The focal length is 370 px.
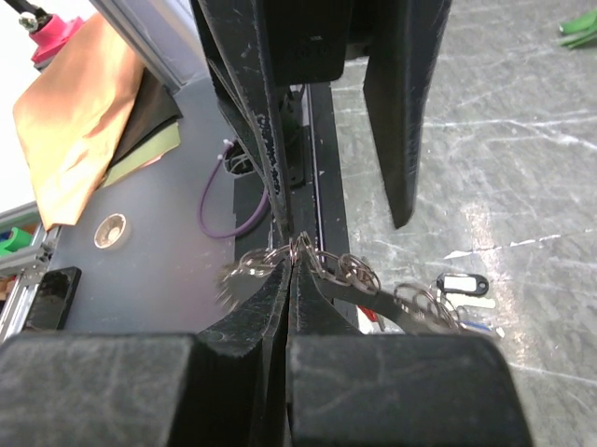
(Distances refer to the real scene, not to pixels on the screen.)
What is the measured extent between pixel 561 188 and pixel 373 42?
344 mm

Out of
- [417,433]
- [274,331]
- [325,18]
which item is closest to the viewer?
[417,433]

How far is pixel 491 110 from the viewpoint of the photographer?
464 mm

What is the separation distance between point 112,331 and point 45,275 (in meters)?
0.208

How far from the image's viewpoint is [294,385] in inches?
1.23

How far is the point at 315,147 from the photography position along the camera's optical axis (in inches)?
21.57

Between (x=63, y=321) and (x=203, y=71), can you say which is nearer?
(x=63, y=321)

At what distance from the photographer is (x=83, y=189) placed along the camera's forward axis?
0.669 metres

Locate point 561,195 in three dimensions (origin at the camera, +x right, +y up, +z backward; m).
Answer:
(0.267, 0.028, -0.379)

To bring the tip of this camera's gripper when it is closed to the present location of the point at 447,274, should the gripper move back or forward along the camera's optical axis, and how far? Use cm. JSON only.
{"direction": "forward", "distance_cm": 23.2}

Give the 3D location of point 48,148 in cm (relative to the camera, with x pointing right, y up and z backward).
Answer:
(-50.8, 14.5, -71.8)

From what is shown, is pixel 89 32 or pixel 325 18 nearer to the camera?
pixel 325 18

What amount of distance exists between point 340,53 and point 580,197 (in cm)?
34.2

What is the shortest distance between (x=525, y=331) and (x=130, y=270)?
52.1cm

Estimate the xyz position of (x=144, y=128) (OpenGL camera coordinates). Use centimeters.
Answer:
(-32.4, 18.8, -73.2)

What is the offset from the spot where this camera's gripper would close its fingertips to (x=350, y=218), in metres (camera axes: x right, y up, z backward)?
(0.062, 0.022, -0.312)

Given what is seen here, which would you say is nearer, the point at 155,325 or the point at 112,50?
the point at 155,325

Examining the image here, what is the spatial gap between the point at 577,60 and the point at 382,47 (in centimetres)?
46.8

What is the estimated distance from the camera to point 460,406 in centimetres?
3.0

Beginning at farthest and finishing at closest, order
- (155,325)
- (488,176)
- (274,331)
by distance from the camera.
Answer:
1. (155,325)
2. (488,176)
3. (274,331)

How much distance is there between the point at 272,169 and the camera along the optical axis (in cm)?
12.8

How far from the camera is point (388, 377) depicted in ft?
0.103

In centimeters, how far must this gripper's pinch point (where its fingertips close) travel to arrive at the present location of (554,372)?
29.0

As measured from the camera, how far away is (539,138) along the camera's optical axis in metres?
0.420

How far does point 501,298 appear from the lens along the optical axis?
1.152ft

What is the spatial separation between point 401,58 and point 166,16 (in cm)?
39.2

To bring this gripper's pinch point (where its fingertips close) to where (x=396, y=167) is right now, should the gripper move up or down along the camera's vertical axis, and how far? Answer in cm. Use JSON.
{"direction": "up", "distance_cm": 3.8}
